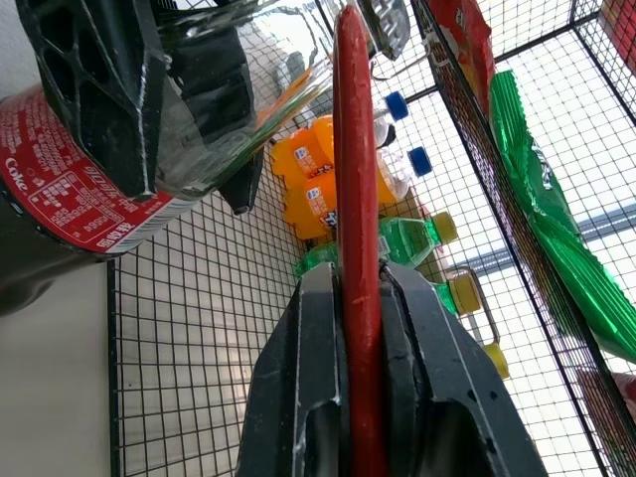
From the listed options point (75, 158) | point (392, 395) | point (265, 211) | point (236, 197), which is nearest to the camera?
point (392, 395)

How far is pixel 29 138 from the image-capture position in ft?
0.329

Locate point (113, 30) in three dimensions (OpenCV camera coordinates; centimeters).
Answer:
(-3.9, -4.0, 7.5)

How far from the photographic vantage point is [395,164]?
44.6cm

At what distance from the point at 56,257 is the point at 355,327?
4.21 inches

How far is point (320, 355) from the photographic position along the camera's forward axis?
62mm

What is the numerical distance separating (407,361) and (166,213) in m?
0.086

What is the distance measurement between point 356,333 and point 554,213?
15.8cm

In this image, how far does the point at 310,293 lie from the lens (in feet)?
0.248

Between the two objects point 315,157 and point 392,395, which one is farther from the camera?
point 315,157

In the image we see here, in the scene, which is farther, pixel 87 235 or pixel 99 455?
pixel 99 455

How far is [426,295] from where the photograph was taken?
0.075 m

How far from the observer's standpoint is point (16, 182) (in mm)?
103

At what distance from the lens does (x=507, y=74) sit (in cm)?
18.8

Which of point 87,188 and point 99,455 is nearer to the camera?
point 87,188

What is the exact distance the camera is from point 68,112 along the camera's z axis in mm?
84

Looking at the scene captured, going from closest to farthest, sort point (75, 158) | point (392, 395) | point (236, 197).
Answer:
point (392, 395) < point (75, 158) < point (236, 197)

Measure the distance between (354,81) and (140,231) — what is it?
8.2 centimetres

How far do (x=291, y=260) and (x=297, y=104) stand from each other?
33.0 cm

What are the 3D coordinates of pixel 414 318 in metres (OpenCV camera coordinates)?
(0.017, 0.014, 0.069)

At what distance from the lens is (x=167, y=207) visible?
4.54 inches

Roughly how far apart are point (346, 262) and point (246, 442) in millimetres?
31

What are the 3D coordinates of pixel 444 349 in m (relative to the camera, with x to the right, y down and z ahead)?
(0.021, 0.018, 0.063)
